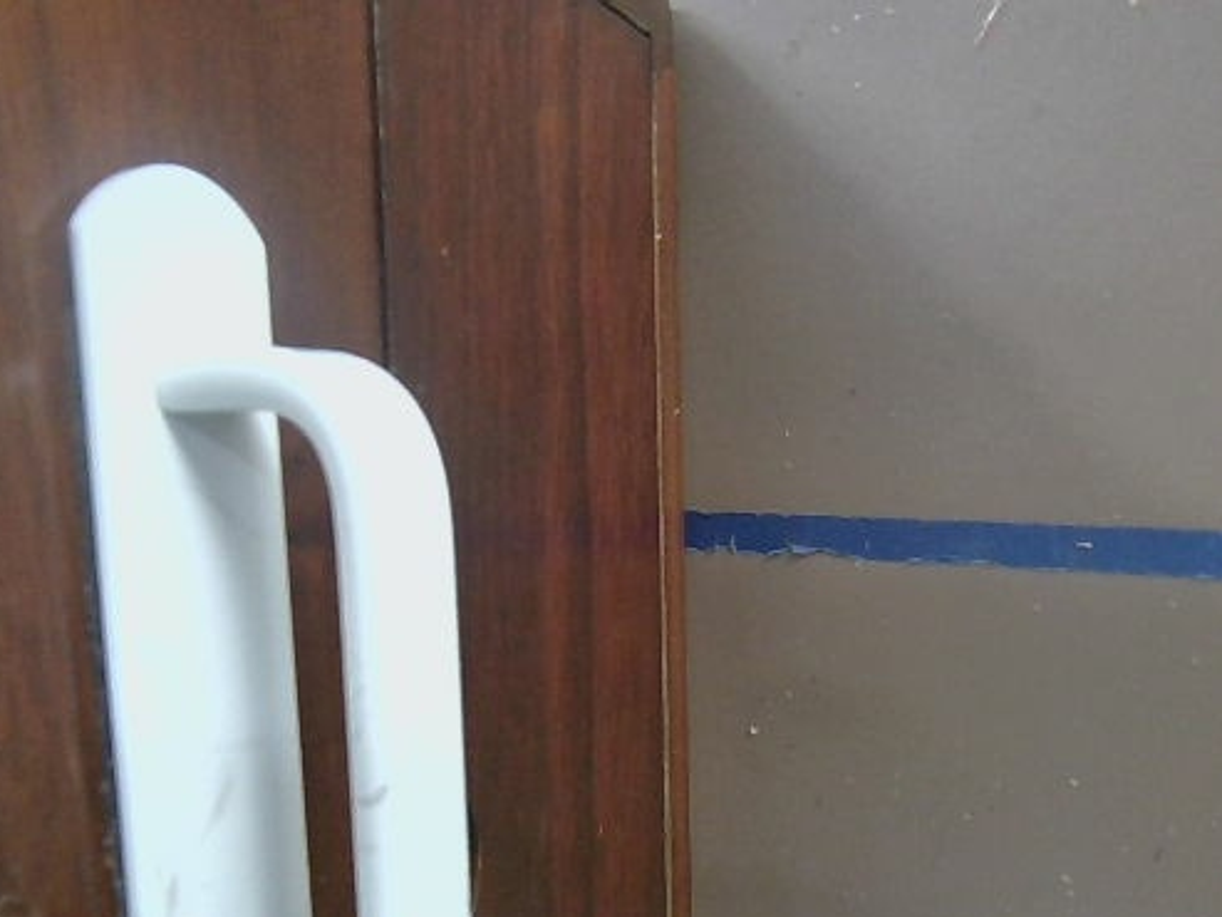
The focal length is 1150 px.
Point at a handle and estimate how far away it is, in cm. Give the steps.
Location: (189, 385)
Edge pixels: (109, 693), (458, 666)
Size in the image = √((458 − 109)² + (693 − 666)²) = 350 px
Physical size ≈ 3.9 cm
Distance = focal length × physical size ÷ size in the image = 1150 × 3.9 ÷ 350 = 12.8 cm
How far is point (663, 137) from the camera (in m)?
0.27
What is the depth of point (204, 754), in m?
0.13
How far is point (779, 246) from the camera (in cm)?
26.6
